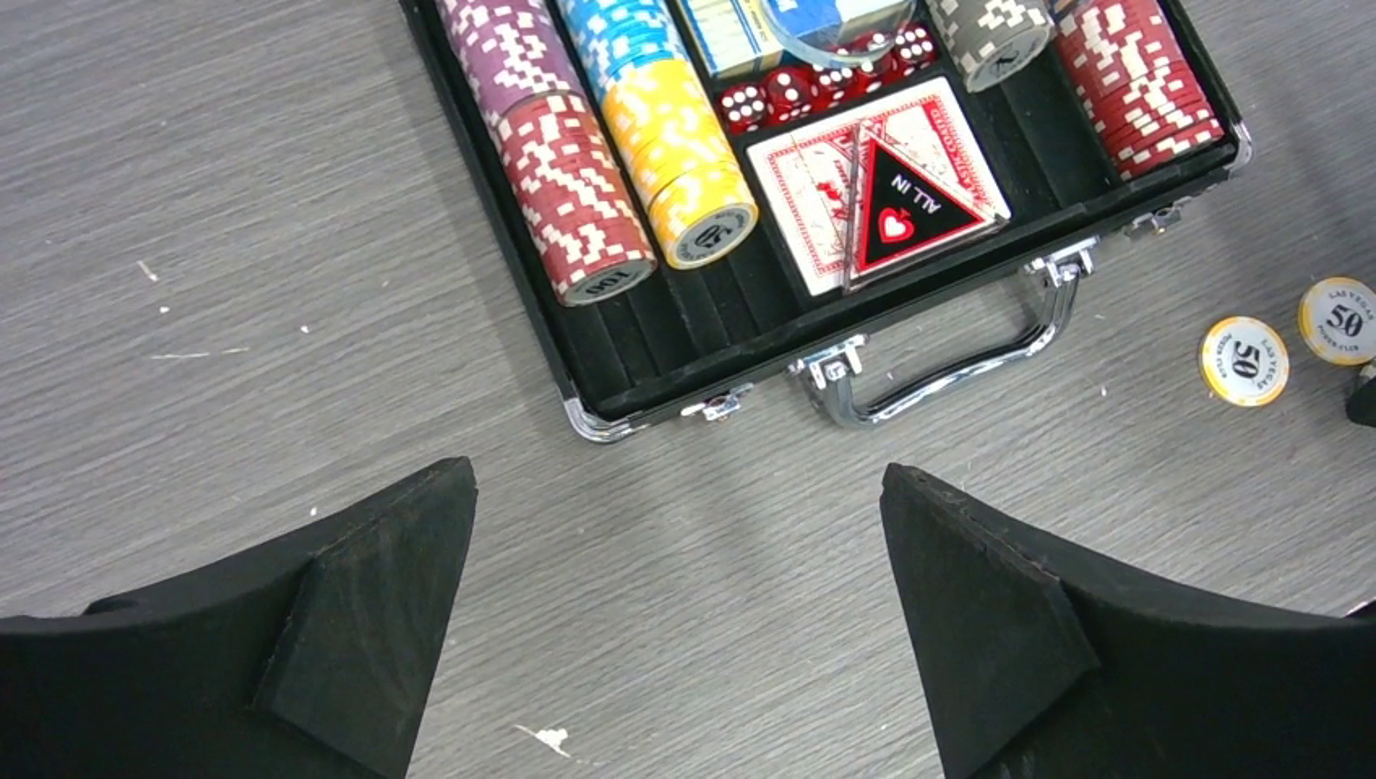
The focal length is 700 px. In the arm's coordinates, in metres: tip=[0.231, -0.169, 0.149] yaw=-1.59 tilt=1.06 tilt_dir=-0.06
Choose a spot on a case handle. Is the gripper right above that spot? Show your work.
Case handle: at (828, 369)
Where the gripper would land: (653, 498)
Error right in the picture ≈ 0.063 m
Error up in the picture ≈ 0.046 m
Picture right, in the arm's axes = (cos(yaw), sin(yaw)) = (cos(-1.59), sin(-1.59)) = (-0.019, -1.000)
Picture up, in the arm's axes = (-sin(yaw), cos(yaw)) = (1.000, -0.019)
Move = error right × picture right + error up × picture up = 0.063 × (-0.019, -1.000) + 0.046 × (1.000, -0.019) = (0.045, -0.064) m
Target = tip + move = (0.231, -0.169) + (0.045, -0.064) = (0.276, -0.233) m
Length of the move = √(0.045² + (-0.064)²) = 0.078 m
Lined up (within 0.02 m)? 0.078 ≥ 0.02, so no
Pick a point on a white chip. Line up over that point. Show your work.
White chip: at (1339, 299)
Where the gripper would land: (653, 498)
Error right in the picture ≈ 0.307 m
Error up in the picture ≈ 0.089 m
Picture right, in the arm's axes = (cos(yaw), sin(yaw)) = (cos(-1.59), sin(-1.59)) = (-0.019, -1.000)
Picture up, in the arm's axes = (-sin(yaw), cos(yaw)) = (1.000, -0.019)
Move = error right × picture right + error up × picture up = 0.307 × (-0.019, -1.000) + 0.089 × (1.000, -0.019) = (0.083, -0.309) m
Target = tip + move = (0.231, -0.169) + (0.083, -0.309) = (0.314, -0.478) m
Length of the move = √(0.083² + (-0.309)²) = 0.320 m
Lined up to begin with (within 0.02 m)? 0.320 ≥ 0.02, so no
